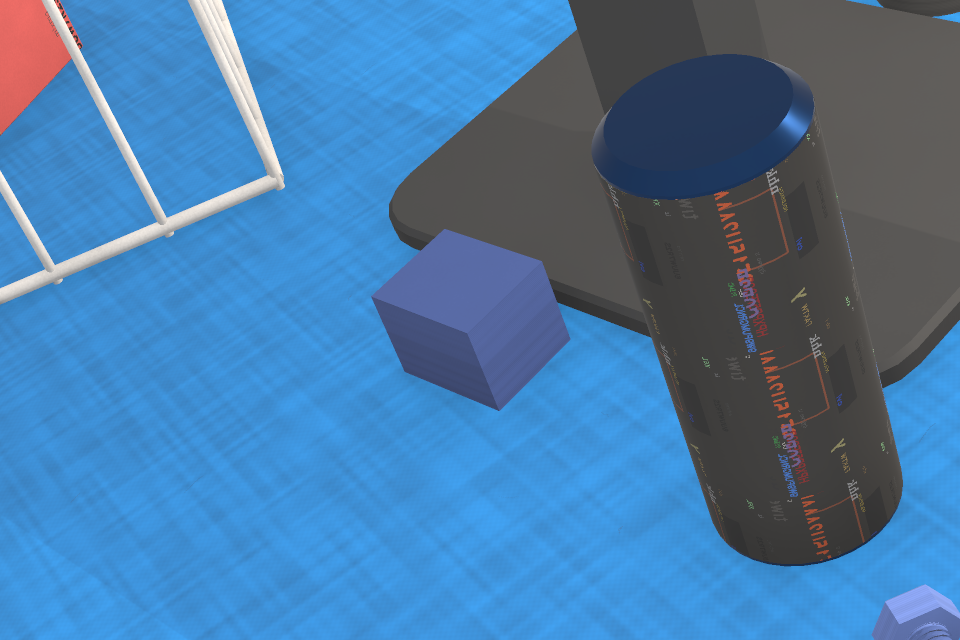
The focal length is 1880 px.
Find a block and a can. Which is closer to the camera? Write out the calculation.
Block: at (472, 318), depth ≈ 57.0 cm
Can: at (753, 304), depth ≈ 43.9 cm
Depths: 43.9 < 57.0
Closer to the camera: can
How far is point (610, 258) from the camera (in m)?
0.610
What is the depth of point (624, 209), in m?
0.434
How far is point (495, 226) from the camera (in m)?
0.642
